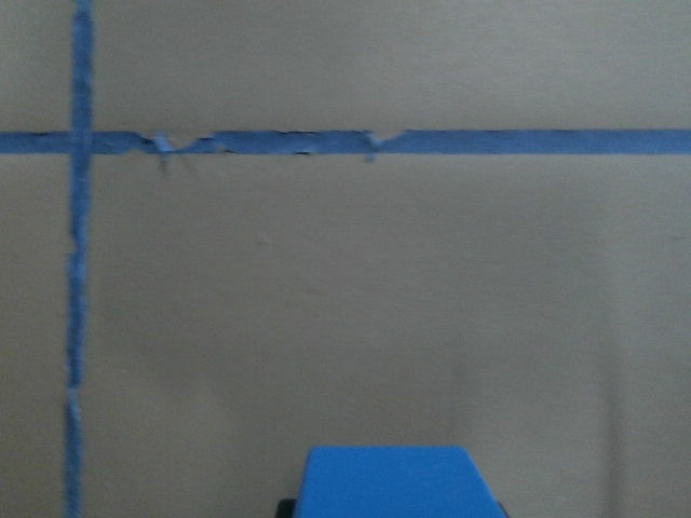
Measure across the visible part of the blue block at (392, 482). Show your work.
Physical size: about 4.8 cm
Opposite edges: (303, 482), (484, 482)
Size in pixels = 484 - 303 = 181 px
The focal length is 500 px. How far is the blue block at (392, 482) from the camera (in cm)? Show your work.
Distance from the camera = focal length * physical size / size in pixels = 500 * 4.8 / 181 = 13.3 cm
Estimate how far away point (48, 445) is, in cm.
21.2
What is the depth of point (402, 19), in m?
0.21
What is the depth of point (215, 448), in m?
0.21
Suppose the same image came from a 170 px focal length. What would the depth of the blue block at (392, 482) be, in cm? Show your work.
Distance from the camera = focal length * physical size / size in pixels = 170 * 4.8 / 181 = 4.5 cm
